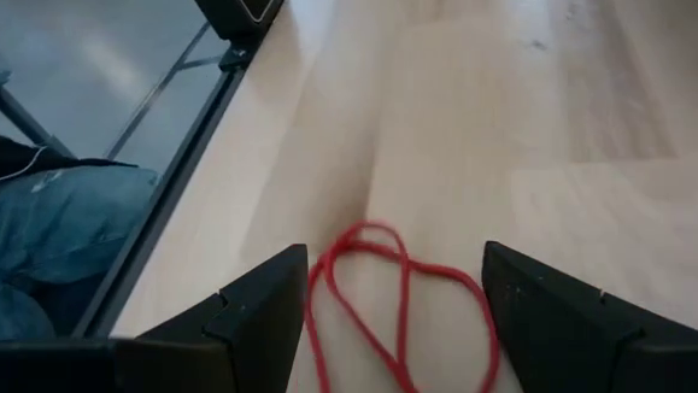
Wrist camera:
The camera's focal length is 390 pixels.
Which is closer to where the photo was taken from, point 132,371 or point 415,383? point 132,371
I'd like the distance from the camera to point 128,359. Measure in mm. approx. 36 mm
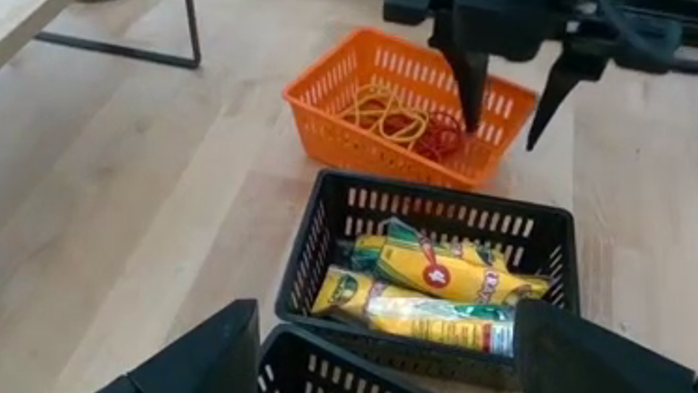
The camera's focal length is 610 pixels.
Which is closer to where the photo was taken from, point 281,62 or point 534,335? point 534,335
I'd like the distance from the camera to point 689,201. Measure in mm. approx. 453 mm
